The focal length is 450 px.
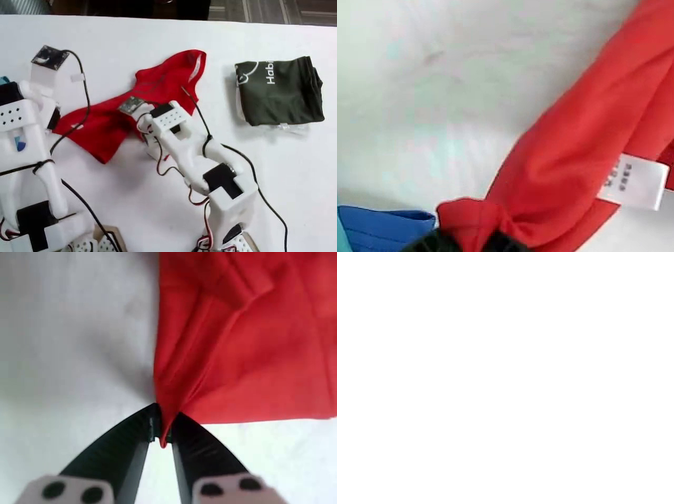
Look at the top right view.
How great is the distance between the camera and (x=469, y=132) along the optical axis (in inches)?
9.07

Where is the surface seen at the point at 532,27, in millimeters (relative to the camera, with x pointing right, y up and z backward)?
(13, 46, -221)

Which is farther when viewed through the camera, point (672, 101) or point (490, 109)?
point (490, 109)

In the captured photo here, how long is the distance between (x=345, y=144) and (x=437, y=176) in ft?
0.170

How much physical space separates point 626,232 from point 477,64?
0.369 ft

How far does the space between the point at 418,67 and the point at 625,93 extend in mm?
107

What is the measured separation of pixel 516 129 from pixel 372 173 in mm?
81

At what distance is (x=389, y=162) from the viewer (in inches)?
9.34

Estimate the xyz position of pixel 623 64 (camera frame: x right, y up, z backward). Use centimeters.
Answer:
(4.3, 2.2, -16.9)

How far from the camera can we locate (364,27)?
23.0 cm

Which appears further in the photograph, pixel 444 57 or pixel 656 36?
pixel 444 57

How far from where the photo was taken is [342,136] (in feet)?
0.783

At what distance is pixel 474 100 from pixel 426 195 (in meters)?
0.056

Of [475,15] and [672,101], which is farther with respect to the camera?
[475,15]

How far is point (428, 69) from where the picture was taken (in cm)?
22.9

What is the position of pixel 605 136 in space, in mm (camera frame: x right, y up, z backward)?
(36, -4, -166)

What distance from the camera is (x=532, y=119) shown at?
226 millimetres

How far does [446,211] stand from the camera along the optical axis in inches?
5.21

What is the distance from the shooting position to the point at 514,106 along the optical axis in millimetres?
226

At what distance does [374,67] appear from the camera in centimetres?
23.2
